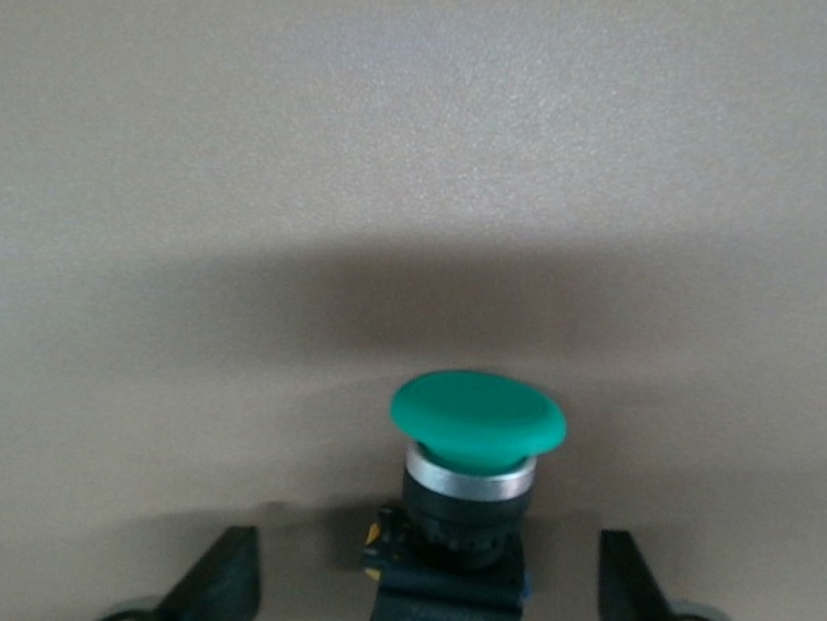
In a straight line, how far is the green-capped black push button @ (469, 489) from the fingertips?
The green-capped black push button @ (469, 489) is 1.8 in away.
